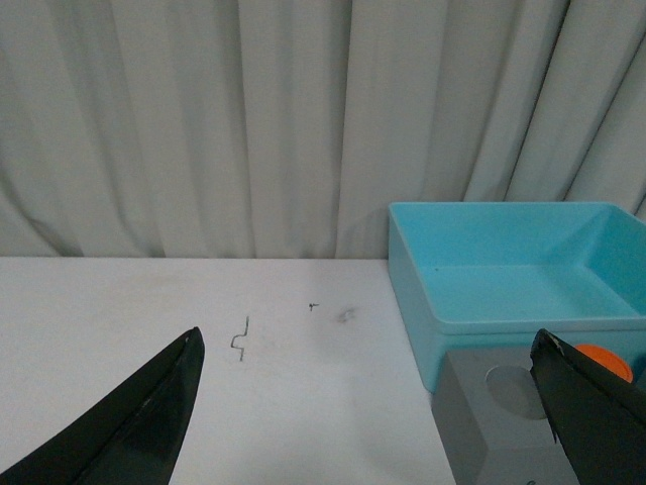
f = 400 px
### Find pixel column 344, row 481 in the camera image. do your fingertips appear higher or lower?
higher

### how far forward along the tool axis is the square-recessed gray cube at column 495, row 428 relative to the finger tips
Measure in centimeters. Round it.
10cm

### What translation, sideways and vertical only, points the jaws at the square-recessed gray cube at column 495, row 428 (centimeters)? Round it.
right 11cm and down 18cm

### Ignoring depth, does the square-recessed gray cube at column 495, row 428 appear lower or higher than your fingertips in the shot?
lower

